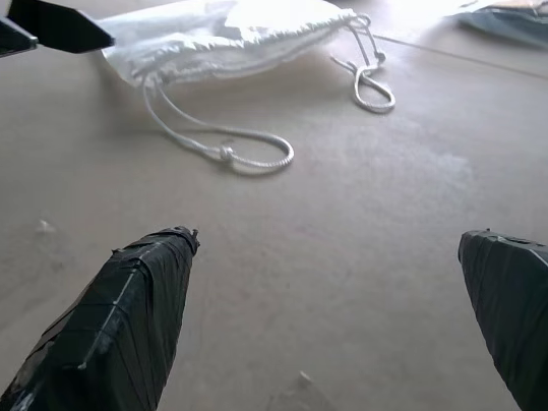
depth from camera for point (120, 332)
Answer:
6.1 centimeters
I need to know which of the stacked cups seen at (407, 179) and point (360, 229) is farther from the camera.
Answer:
I can't tell, because I don't see any stacked cups.
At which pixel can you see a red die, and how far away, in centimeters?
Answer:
This image doesn't seem to have a red die in it.
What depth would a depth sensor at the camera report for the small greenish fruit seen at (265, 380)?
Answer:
I can't tell, because I don't see any small greenish fruit.
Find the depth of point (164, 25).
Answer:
32.1 centimeters
